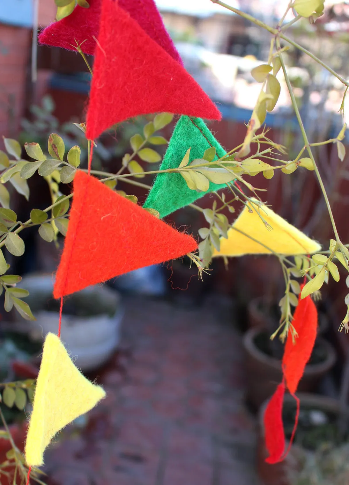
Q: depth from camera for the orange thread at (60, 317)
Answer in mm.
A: Approx. 452 mm
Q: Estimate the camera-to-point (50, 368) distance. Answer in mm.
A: Approx. 469 mm
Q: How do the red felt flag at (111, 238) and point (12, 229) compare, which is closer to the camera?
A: The red felt flag at (111, 238)
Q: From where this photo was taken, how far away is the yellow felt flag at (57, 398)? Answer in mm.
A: Approx. 487 mm
